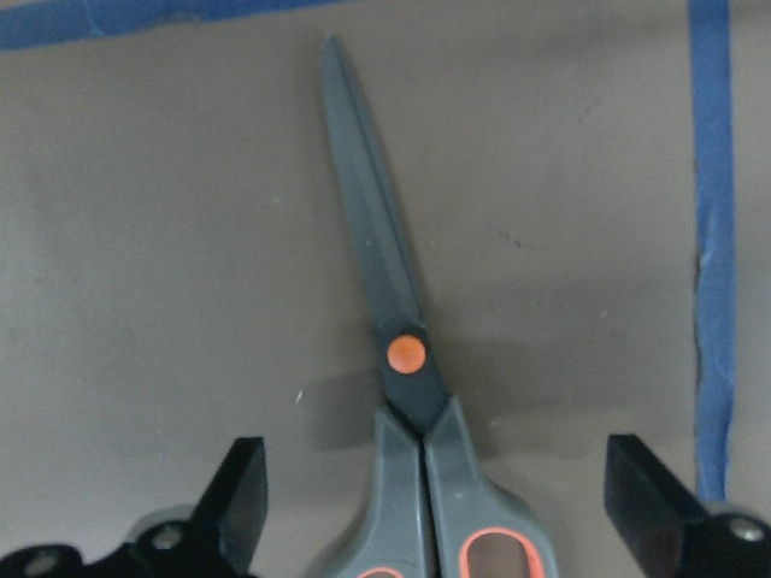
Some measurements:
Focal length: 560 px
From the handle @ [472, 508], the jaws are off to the left as seen in the photo.
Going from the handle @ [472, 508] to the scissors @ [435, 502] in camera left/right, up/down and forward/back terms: 1.0 centimetres left, 0.2 centimetres up and 0.0 centimetres forward.
